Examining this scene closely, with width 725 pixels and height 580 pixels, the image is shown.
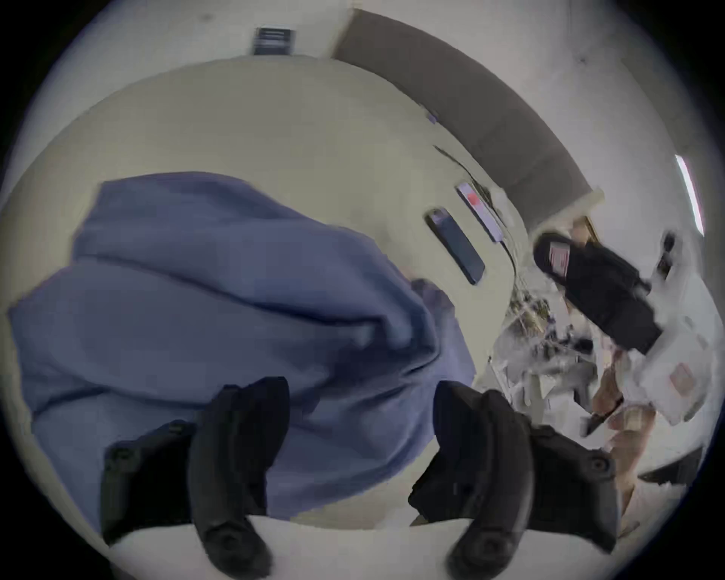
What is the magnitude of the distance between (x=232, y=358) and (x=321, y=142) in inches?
12.12

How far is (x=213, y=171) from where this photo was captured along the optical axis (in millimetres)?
180

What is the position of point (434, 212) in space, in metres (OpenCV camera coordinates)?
(0.123, -0.135, 0.340)

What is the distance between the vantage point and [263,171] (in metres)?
0.212

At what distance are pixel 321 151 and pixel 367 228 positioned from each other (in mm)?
141

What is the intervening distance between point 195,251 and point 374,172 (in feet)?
0.893

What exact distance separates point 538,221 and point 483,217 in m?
0.289

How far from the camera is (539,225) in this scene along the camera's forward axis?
52.4 centimetres

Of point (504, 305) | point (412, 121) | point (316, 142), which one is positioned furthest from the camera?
point (412, 121)

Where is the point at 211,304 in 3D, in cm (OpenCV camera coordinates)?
(-12.5, 1.1, 14.9)

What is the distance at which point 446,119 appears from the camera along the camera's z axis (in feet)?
1.719

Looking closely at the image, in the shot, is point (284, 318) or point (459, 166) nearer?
point (284, 318)

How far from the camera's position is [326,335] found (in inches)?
6.51

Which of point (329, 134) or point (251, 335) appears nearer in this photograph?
point (251, 335)

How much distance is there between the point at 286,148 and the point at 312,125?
8.8cm

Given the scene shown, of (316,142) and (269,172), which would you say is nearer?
(269,172)

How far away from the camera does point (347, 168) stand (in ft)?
0.907

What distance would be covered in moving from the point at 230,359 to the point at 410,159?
1.436 feet

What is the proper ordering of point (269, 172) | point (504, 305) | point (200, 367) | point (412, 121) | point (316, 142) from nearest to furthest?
point (200, 367) < point (269, 172) < point (316, 142) < point (504, 305) < point (412, 121)

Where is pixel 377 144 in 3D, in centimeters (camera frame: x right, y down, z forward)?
(2.8, -27.2, 33.6)

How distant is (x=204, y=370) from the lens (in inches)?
5.19

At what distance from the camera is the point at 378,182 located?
298mm

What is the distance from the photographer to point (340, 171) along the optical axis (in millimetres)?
268
